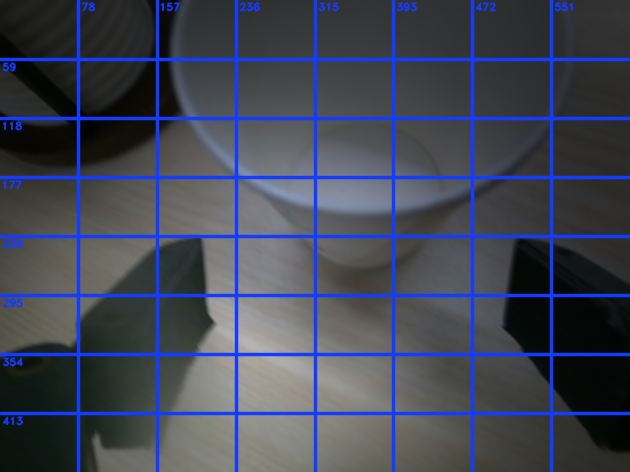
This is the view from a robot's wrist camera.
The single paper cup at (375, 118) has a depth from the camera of 15.7 cm.
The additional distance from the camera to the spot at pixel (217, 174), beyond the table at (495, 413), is 3.5 cm.
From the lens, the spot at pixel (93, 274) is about 15.6 cm away.
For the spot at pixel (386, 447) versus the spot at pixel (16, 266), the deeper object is the spot at pixel (16, 266).
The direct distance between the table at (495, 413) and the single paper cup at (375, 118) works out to 10.6 cm.
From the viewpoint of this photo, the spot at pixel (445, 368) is 13.3 cm away.
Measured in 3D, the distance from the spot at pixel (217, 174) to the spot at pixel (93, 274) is 5.8 cm.
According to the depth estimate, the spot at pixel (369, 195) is 15.2 cm from the camera.
